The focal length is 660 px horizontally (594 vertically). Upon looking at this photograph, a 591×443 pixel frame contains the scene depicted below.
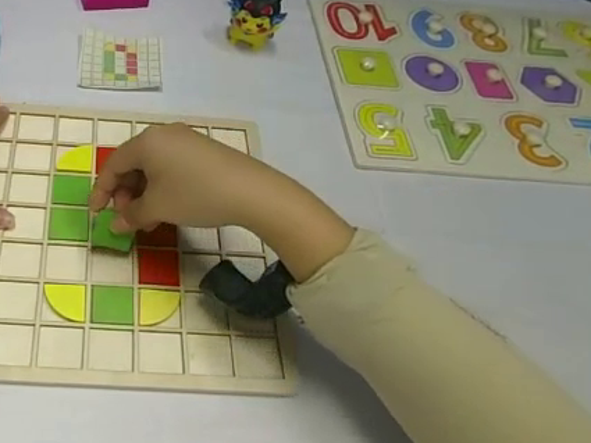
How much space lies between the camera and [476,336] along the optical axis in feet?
1.20

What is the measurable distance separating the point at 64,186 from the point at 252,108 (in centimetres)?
17.6

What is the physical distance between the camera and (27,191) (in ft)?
1.40

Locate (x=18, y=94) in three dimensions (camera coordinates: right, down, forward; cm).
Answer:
(-20.5, -10.4, 47.0)

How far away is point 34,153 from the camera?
0.45 metres

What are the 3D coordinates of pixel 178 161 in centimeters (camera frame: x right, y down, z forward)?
(-6.0, -3.4, 35.6)

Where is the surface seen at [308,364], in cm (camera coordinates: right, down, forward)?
(0.5, 9.3, 43.6)

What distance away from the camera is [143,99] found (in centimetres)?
51.2

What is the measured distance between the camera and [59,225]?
421 mm

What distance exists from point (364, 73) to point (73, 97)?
254 millimetres

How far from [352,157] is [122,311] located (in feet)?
0.76

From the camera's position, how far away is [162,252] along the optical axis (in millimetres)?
437

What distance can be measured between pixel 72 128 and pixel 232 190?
181mm

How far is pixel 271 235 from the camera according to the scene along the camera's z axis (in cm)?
35.7

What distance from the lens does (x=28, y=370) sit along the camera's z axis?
0.38m

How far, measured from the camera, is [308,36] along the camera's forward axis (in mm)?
610
